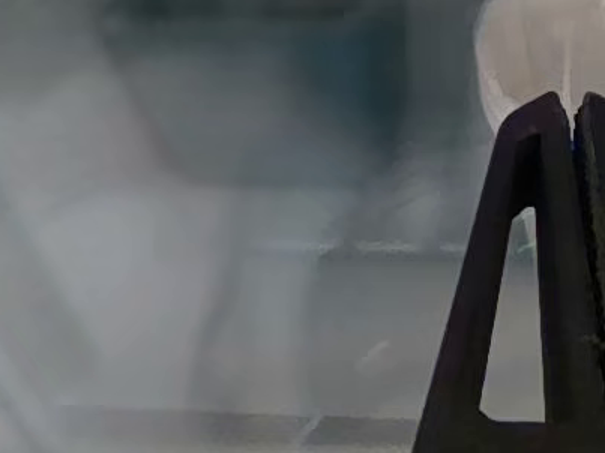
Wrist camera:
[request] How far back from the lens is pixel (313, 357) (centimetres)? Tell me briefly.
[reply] About 31.1 centimeters from the camera.
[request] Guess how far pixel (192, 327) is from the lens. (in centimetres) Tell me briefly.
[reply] Roughly 33.1 centimeters from the viewpoint.
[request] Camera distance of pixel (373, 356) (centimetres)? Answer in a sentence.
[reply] The depth is 30.6 centimeters.
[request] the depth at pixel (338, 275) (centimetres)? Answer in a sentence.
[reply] It's about 32.9 centimeters away.
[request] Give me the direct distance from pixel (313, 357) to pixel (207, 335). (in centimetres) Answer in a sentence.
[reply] They're about 3.7 centimeters apart.
